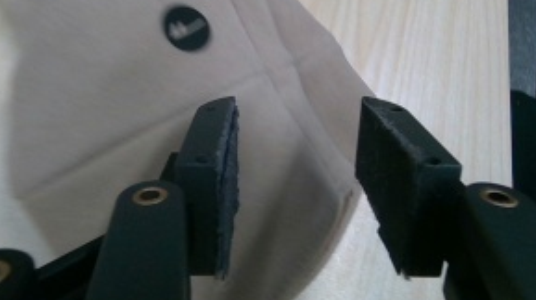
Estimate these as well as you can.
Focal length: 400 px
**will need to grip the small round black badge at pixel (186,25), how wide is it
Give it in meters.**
0.016 m.

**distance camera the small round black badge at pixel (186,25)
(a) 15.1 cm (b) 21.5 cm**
(a) 15.1 cm

